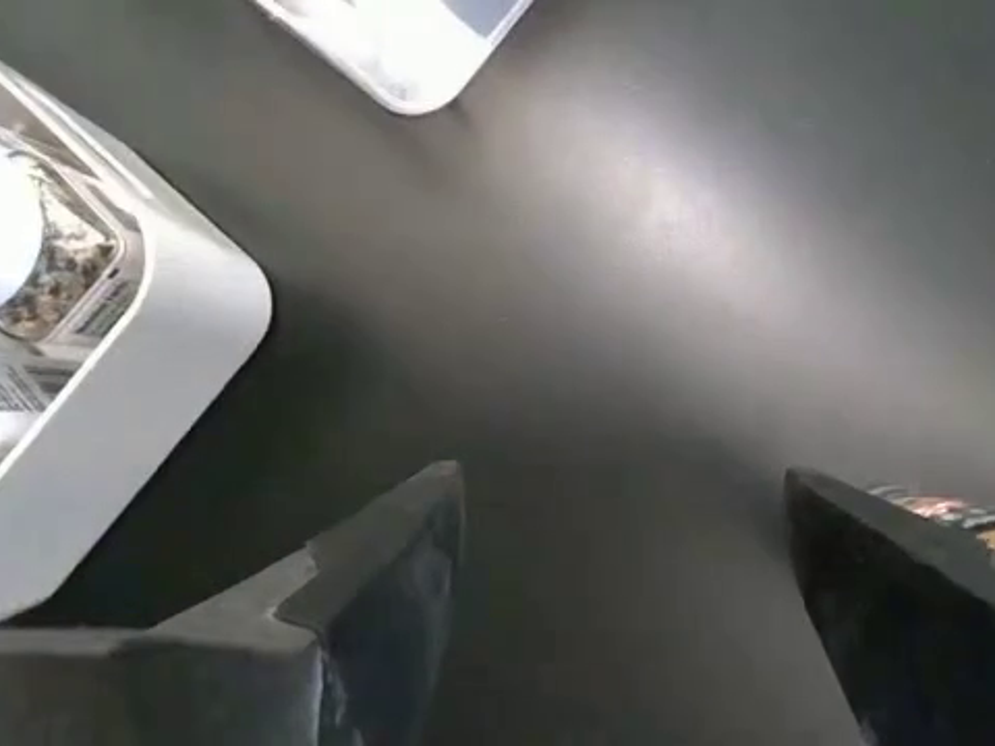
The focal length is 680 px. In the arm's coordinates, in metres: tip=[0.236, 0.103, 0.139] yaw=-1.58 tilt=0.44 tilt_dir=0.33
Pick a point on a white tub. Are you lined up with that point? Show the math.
White tub: pixel (164, 355)
Spot straight below the gripper: (652, 449)
Gap right in the image ≈ -0.150 m
Gap up in the image ≈ 0.031 m
Image right, in the arm's axes = (cos(yaw), sin(yaw)) = (cos(-1.58), sin(-1.58)) = (-0.009, -1.000)
Image up, in the arm's axes = (-sin(yaw), cos(yaw)) = (1.000, -0.009)
Move = gap right × image right + gap up × image up = -0.150 × (-0.009, -1.000) + 0.031 × (1.000, -0.009) = (0.032, 0.150) m
Goal = tip + move = (0.236, 0.103) + (0.032, 0.150) = (0.268, 0.253) m
Distance to move = √(0.032² + 0.150²) = 0.153 m
Lined up (within 0.02 m)? 0.153 ≥ 0.02, so no
